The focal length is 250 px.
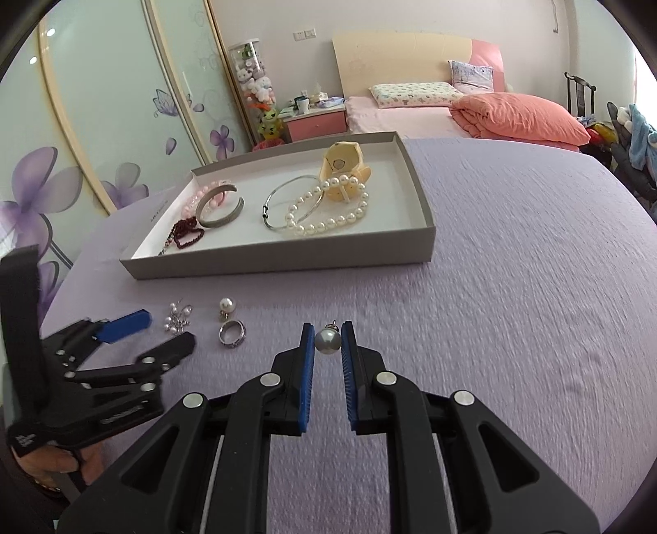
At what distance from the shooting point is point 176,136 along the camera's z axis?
42.84 inches

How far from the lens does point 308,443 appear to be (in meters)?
0.117

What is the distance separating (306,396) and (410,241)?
0.427 feet

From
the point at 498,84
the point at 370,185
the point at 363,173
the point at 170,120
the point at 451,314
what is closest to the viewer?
the point at 451,314

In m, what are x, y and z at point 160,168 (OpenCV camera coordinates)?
(-0.828, -0.491, 0.991)

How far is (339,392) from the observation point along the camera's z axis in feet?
0.443

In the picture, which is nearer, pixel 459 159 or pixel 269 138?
pixel 459 159

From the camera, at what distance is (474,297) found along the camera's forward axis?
0.514ft

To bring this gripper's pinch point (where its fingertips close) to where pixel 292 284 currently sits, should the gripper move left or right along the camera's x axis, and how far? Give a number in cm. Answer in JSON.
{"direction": "left", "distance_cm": 2.9}

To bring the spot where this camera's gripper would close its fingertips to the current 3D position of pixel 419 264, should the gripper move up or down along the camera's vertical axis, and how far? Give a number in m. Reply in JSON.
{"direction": "up", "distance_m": 0.039}

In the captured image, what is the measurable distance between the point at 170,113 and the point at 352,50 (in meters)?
1.419

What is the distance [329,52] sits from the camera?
4.897 ft

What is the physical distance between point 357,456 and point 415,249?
140 mm

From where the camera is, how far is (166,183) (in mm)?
1044

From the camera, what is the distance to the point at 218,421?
0.059 meters

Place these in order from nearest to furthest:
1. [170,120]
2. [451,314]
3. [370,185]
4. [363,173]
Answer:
[451,314] < [363,173] < [370,185] < [170,120]

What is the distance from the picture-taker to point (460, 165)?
0.904 feet

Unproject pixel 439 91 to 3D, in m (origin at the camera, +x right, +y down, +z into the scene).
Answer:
(0.788, -1.226, 1.330)

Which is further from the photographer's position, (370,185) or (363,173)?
(370,185)

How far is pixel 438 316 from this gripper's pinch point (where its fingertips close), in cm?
7.6

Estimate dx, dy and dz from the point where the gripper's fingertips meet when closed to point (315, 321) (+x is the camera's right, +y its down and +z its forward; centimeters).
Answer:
(-0.9, 0.0, 4.2)

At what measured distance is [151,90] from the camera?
82.4 cm

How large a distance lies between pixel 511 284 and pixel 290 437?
184 mm

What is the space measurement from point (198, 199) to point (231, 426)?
0.352m

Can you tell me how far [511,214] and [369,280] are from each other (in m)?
0.168

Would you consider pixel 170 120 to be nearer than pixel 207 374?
No

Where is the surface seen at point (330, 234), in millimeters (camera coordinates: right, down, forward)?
(3, -29, 224)
